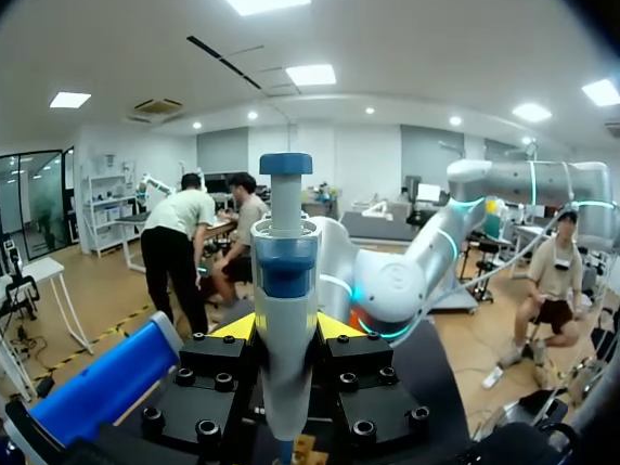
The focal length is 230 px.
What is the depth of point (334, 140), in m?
4.871
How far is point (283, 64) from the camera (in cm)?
230.9
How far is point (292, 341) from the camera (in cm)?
10.5
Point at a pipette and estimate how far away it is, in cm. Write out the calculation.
Location: (286, 315)
Edges: (255, 312), (317, 312)
Size in pixels = 317 - 255 = 62 px
True size: about 3.0 cm
Distance = focal length * true size / size in pixels = 230 * 3.0 / 62 = 11.1 cm
